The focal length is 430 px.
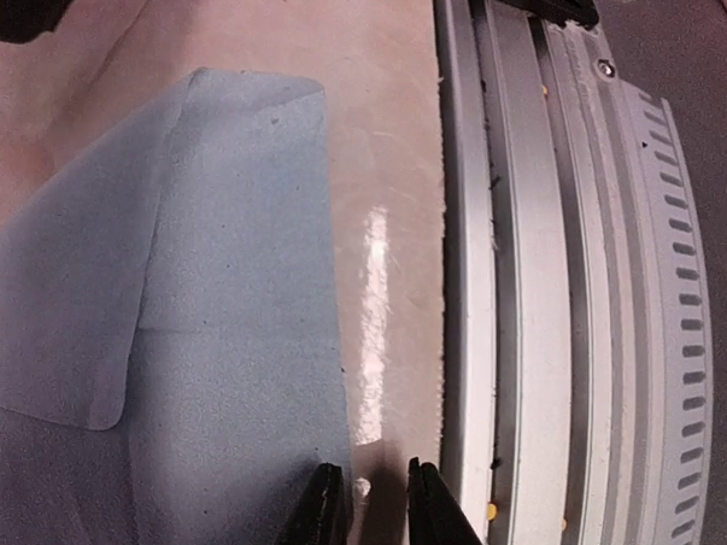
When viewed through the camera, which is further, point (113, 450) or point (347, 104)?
point (347, 104)

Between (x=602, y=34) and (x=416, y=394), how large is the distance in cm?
19.1

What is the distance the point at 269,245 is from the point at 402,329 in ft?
0.132

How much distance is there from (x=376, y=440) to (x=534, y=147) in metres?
0.108

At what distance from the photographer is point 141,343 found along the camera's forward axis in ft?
0.297

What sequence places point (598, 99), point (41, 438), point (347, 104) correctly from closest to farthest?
point (41, 438), point (347, 104), point (598, 99)

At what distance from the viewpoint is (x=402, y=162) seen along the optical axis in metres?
0.121

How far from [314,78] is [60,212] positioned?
3.24 inches

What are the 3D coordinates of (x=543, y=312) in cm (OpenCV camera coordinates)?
(5.5, 1.2, 12.2)

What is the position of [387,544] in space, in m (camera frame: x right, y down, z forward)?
(0.006, 0.072, 0.097)

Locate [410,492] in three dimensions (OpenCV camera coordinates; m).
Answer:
(0.011, 0.054, 0.096)

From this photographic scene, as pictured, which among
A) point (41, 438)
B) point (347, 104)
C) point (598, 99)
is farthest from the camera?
point (598, 99)

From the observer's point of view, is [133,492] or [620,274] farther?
[620,274]

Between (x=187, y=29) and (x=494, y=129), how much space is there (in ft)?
0.354

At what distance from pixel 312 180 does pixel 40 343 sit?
84mm

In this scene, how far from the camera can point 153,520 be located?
0.082m

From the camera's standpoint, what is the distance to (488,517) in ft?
0.350

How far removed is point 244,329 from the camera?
0.321 ft

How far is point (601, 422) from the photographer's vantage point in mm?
120

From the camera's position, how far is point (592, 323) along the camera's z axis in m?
0.127

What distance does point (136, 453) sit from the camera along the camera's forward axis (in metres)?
0.085

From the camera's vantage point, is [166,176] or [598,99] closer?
[166,176]

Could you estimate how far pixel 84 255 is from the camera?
0.298 feet
